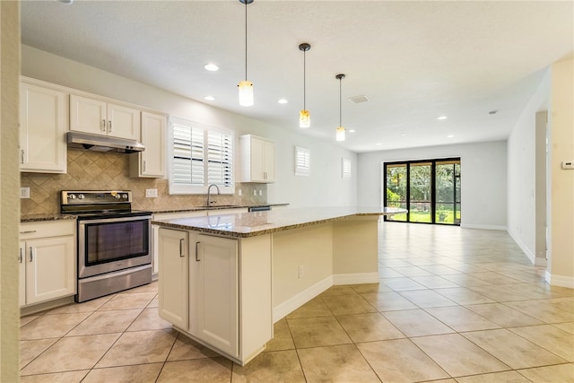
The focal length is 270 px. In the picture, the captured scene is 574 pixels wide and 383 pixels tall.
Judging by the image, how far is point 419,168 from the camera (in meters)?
9.28

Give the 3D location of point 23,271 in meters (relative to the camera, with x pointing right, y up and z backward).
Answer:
(-2.38, -0.72, -2.46)

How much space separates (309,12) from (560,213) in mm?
3635

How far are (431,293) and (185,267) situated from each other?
2.62 m

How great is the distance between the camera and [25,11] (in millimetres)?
2299

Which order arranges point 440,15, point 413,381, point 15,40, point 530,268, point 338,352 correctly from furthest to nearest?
point 530,268 → point 440,15 → point 338,352 → point 413,381 → point 15,40

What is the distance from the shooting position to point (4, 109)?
48 cm

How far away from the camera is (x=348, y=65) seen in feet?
10.5

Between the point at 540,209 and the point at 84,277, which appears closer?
the point at 84,277

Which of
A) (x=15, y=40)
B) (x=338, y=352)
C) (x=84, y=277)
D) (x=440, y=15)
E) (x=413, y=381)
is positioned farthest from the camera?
(x=84, y=277)

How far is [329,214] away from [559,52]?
10.2ft

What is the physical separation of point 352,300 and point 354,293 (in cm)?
21

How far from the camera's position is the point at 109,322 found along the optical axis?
7.87 feet

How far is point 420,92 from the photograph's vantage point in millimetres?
4094

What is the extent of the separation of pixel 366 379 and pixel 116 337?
1893 millimetres

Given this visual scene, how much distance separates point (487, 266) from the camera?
13.4ft

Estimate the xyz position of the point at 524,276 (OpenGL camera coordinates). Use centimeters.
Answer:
(311, -112, -357)

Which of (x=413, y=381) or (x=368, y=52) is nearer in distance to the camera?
(x=413, y=381)

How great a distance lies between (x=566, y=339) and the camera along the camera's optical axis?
207 cm

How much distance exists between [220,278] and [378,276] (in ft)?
7.95

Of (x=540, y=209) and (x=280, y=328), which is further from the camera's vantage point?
(x=540, y=209)

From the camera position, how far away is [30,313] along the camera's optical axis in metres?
2.57

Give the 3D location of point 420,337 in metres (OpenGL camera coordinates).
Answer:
(1.03, -1.13, -2.11)
